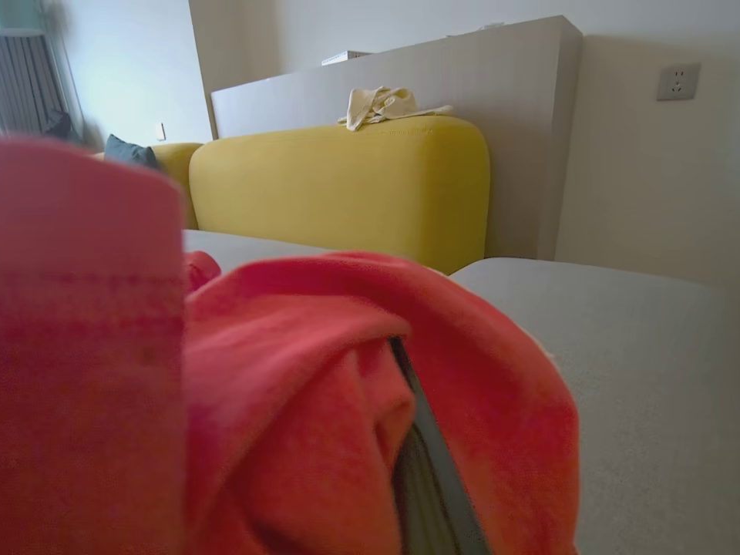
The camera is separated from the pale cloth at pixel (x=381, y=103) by 101cm.
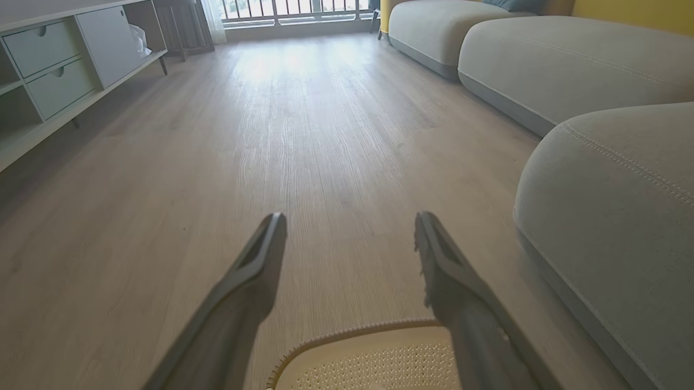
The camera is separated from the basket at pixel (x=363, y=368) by 49cm.
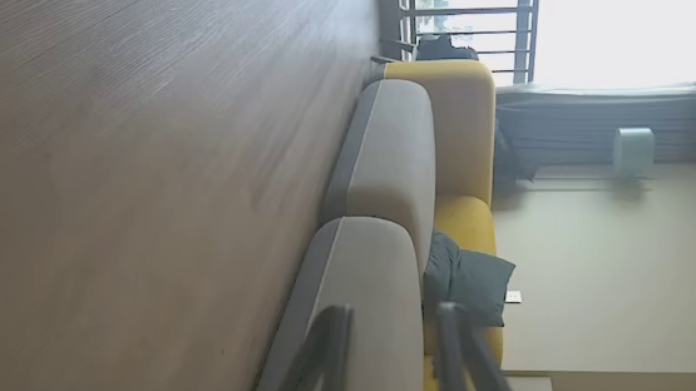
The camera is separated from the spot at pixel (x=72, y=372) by 80cm.
